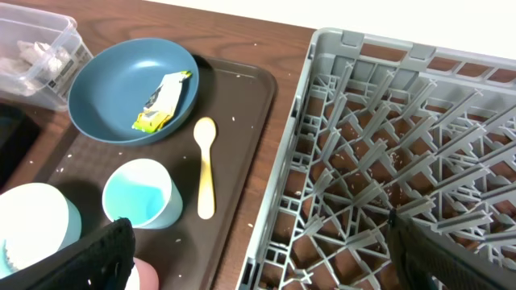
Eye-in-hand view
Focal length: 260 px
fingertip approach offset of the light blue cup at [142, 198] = 197 mm
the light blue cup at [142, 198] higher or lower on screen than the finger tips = higher
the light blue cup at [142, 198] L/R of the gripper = left
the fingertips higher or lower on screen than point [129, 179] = lower
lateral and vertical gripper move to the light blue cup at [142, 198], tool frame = 144 mm left / 128 mm down
